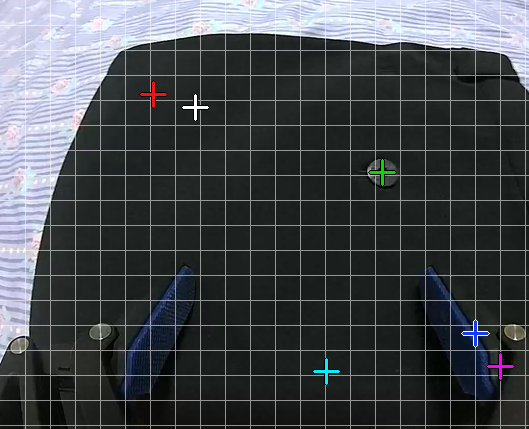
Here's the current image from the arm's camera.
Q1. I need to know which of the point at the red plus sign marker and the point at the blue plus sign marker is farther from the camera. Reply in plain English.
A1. The point at the red plus sign marker is the farther one.

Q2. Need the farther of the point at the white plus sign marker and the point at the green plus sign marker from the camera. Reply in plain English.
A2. The point at the white plus sign marker is further.

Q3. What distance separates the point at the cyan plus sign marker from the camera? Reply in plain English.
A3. Around 11.7 cm.

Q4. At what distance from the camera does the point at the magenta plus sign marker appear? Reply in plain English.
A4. It's about 5.8 cm away.

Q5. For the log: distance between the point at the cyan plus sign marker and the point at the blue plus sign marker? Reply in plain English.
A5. Looks like 6.4 cm.

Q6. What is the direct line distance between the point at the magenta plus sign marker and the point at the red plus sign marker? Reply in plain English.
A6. Best guess: 23.1 cm.

